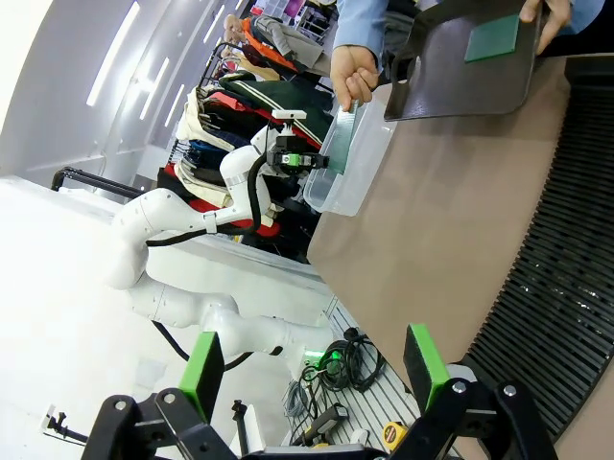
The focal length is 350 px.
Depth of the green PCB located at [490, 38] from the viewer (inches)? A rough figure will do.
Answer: Around 18 inches.
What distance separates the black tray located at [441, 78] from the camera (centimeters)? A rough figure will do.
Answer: Close to 58 centimeters.
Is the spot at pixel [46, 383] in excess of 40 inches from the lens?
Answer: yes
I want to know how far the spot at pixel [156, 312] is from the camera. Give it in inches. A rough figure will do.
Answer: 35 inches.
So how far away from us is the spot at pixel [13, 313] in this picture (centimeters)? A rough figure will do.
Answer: It's 165 centimeters away.
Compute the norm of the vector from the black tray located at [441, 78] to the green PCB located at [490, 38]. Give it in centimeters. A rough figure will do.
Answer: My estimate is 14 centimeters.
